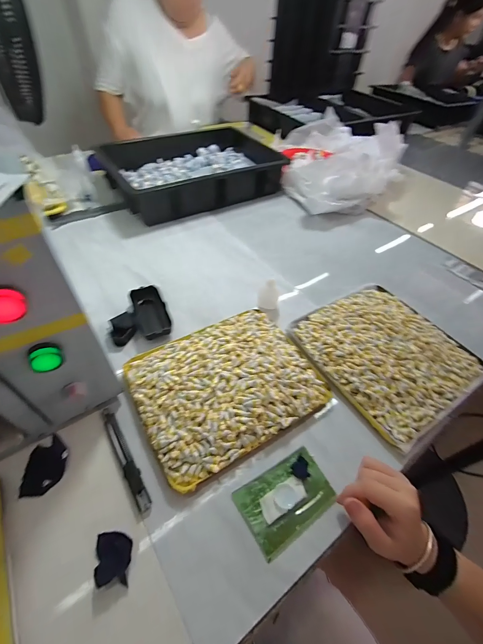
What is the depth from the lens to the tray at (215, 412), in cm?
40.2
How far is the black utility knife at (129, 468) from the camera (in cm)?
34.5
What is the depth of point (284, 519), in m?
0.32
